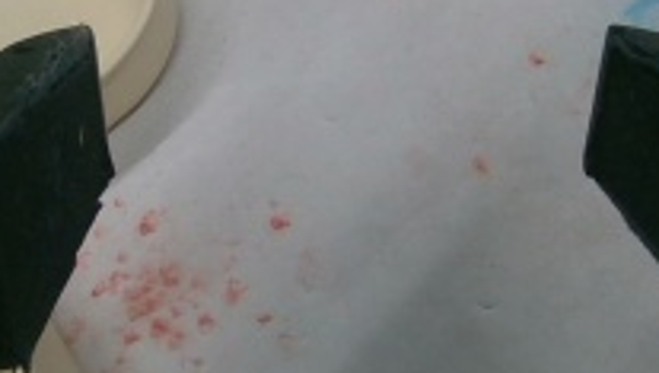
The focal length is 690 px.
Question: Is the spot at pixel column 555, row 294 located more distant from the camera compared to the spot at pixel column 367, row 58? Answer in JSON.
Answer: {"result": false}

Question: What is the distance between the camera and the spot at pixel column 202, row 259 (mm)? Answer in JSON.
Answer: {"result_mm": 157}

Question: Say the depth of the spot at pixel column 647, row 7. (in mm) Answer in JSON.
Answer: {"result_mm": 155}

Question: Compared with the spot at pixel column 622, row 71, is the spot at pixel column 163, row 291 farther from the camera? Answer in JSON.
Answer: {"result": true}

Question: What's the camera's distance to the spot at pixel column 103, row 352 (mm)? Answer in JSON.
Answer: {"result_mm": 153}

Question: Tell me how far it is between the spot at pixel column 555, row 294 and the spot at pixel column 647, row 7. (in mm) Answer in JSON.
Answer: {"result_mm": 70}

